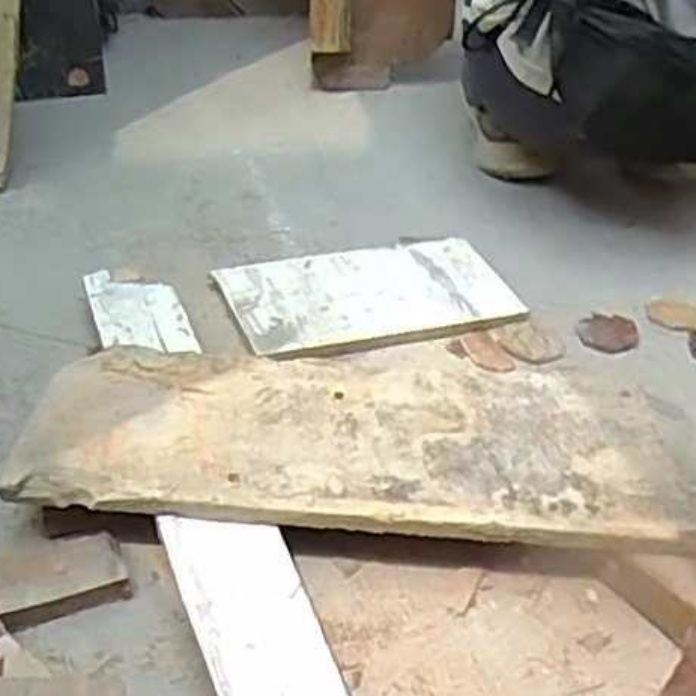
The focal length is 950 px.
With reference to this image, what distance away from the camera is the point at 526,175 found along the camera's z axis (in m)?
1.157

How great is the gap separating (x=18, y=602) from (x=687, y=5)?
0.766 metres

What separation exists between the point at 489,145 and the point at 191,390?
59.3 cm

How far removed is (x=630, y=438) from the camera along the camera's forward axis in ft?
2.334

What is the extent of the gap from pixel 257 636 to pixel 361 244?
1.764ft

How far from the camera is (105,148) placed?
46.48 inches

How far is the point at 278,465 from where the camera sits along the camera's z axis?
666 mm

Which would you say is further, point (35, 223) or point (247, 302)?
point (35, 223)

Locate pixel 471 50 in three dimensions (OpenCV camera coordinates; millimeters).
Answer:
(128, -309, 984)

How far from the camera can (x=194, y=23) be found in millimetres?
1598

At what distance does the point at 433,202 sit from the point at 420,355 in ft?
0.976

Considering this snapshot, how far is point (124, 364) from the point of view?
0.747m

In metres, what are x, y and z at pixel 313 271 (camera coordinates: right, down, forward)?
(-0.035, -0.077, 0.953)

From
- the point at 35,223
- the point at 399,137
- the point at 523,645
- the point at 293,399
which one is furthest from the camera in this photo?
the point at 399,137

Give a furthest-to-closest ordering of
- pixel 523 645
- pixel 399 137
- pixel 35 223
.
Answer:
pixel 399 137
pixel 35 223
pixel 523 645

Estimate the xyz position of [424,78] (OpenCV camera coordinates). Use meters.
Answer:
(0.112, -0.392, 1.380)

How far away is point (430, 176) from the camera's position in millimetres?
1161

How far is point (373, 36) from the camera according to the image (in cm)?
134.3

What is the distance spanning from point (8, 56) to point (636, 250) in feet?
2.366

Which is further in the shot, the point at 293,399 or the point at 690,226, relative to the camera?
the point at 690,226

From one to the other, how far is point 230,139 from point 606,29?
1.642 feet

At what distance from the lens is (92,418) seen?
0.691 m
